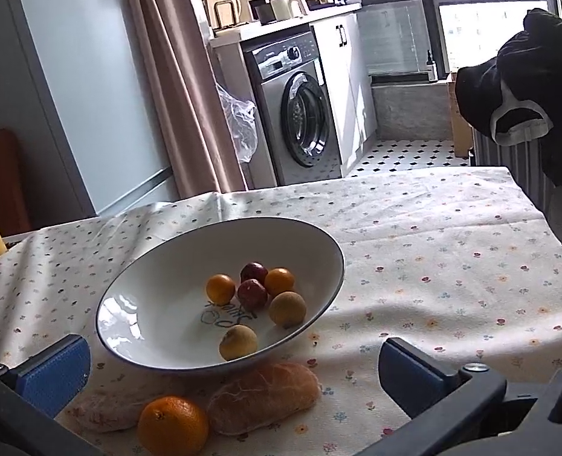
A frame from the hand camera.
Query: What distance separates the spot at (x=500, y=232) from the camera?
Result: The camera is 0.40 m from the spot at (x=500, y=232).
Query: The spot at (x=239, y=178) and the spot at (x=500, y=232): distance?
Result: 1.18 m or so.
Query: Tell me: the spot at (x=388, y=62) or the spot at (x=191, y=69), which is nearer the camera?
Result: The spot at (x=191, y=69) is the nearer one.
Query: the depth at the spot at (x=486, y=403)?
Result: I'd say 0.08 m.
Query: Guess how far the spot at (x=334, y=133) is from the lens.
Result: Its depth is about 2.30 m.
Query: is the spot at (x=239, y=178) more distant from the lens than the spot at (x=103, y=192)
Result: yes
